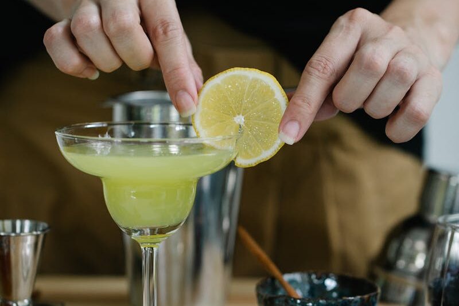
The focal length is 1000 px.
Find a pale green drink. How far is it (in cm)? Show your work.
Position in the image: (148, 179)
Edges: (63, 155), (224, 165)
Size in the image = √((224 − 63)² + (165 − 155)²) = 161 px
Physical size ≈ 9.8 cm
Distance = focal length × physical size / size in the image = 1000 × 9.8 / 161 = 60.9 cm
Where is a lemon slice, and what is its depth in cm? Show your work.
Position in the image: (242, 112)
Edges: (216, 74), (273, 155)
Size in the image = √((273 − 216)² + (155 − 74)²) = 99 px
Physical size ≈ 6.2 cm
Distance = focal length × physical size / size in the image = 1000 × 6.2 / 99 = 62.6 cm
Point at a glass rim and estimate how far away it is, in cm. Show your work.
Position in the image: (135, 140)
Edges: (56, 129), (237, 136)
Size in the image = √((237 − 56)² + (136 − 129)²) = 181 px
Physical size ≈ 10.9 cm
Distance = focal length × physical size / size in the image = 1000 × 10.9 / 181 = 60.2 cm
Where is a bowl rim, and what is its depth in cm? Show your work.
Position in the image: (319, 272)
Edges: (255, 287), (378, 287)
Size in the image = 378 − 255 = 123 px
Physical size ≈ 8.0 cm
Distance = focal length × physical size / size in the image = 1000 × 8.0 / 123 = 65.0 cm
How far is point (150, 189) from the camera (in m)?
0.614
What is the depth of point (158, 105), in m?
0.735
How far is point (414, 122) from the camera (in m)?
0.642
